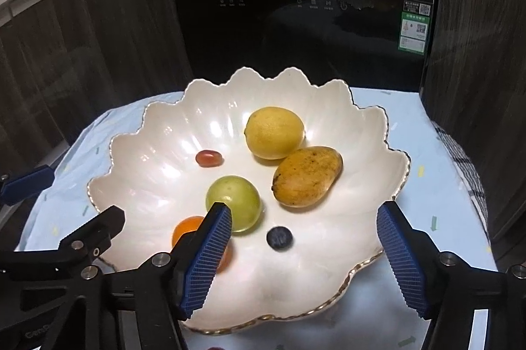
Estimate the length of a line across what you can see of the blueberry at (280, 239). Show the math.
True size ≈ 2.2 cm
Opposite edges: (270, 229), (290, 248)
Apparent size = √((290 - 270)² + (248 - 229)²) = 28 px
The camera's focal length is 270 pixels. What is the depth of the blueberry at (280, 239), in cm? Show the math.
Distance from the camera = focal length · true size / apparent size = 270 · 2.2 / 28 = 21.2 cm
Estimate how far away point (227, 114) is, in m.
0.31
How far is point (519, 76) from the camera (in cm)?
31.4
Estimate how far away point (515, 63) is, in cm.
30.6
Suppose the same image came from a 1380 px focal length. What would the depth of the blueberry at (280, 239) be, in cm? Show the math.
Distance from the camera = focal length · true size / apparent size = 1380 · 2.2 / 28 = 108.4 cm
